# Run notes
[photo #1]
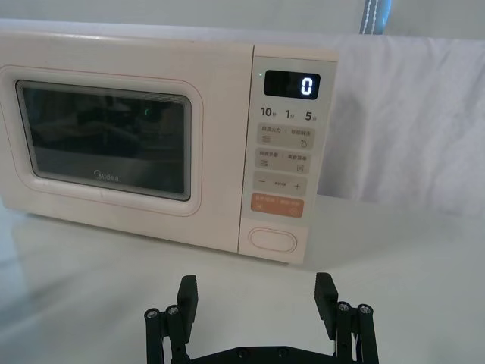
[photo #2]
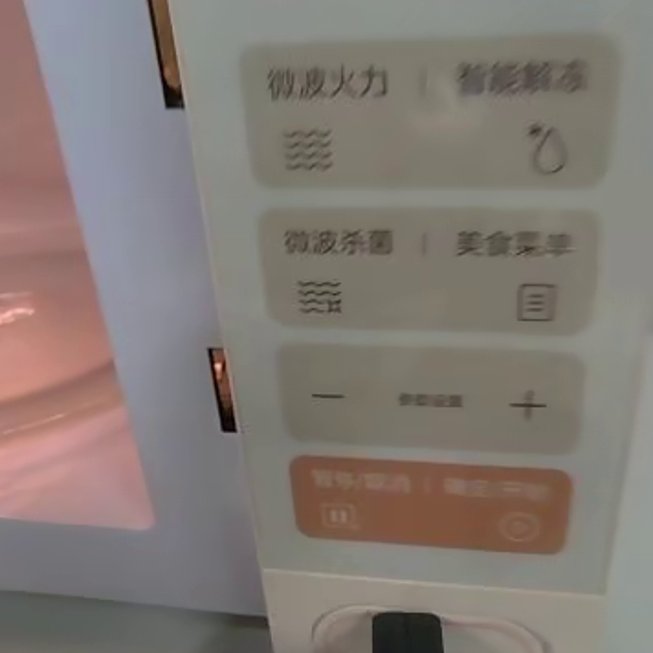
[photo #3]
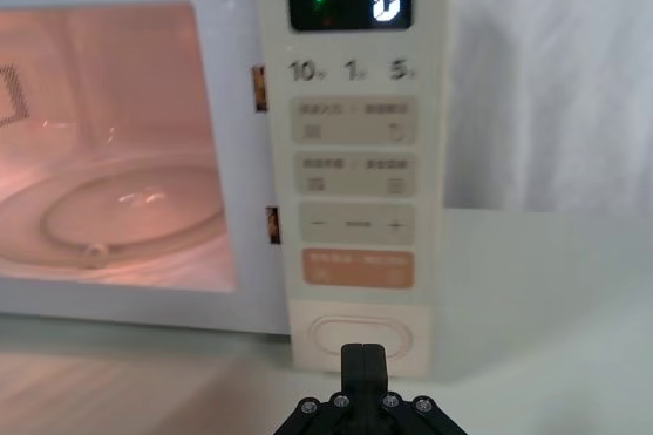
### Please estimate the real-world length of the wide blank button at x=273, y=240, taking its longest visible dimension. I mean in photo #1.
I make the wide blank button at x=273, y=240 about 5.8 cm.

